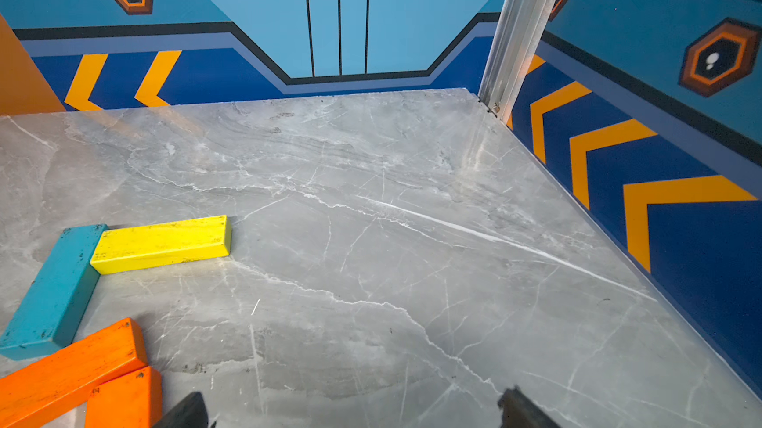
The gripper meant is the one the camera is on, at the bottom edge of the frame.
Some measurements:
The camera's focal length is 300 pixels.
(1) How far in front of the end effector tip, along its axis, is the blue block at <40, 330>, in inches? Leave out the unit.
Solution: 2.7
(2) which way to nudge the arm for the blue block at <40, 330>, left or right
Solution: left
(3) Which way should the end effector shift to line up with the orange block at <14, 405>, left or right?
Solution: left
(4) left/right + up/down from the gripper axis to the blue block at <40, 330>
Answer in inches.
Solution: left: 7.4; down: 1.4
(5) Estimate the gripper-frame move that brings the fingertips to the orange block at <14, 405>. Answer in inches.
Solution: left: 6.8; down: 1.9; forward: 1.4
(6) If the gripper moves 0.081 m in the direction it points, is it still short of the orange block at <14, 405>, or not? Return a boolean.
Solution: false
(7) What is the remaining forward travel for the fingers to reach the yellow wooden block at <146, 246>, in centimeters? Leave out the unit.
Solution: 12.6
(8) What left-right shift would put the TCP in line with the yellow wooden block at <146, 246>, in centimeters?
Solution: left: 15.3
